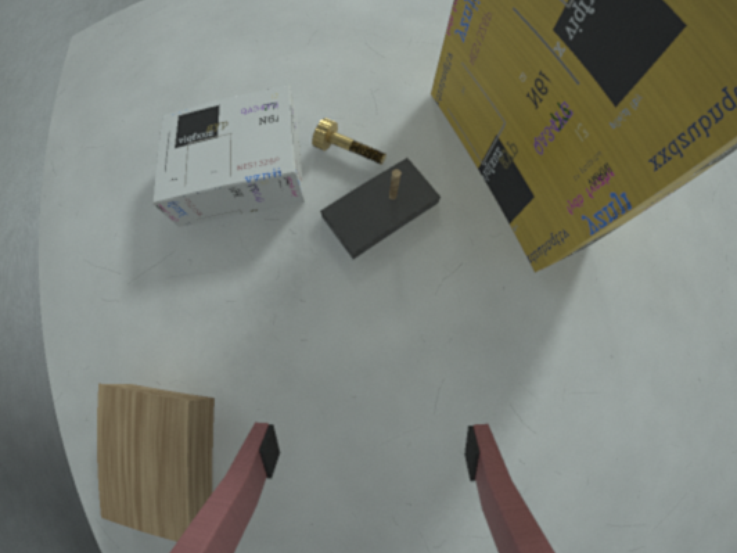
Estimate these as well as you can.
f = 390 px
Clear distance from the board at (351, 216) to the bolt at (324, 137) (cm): 0.5 cm
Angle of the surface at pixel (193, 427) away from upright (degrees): 2°
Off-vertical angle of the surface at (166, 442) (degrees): 90°
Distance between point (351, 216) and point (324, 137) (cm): 5.2 cm
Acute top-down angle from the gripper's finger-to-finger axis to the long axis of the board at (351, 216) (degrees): 36°
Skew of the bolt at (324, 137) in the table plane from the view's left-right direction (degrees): 27°
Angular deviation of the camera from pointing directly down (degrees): 15°
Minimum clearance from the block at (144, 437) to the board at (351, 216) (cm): 10.9 cm
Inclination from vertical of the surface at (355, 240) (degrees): 89°
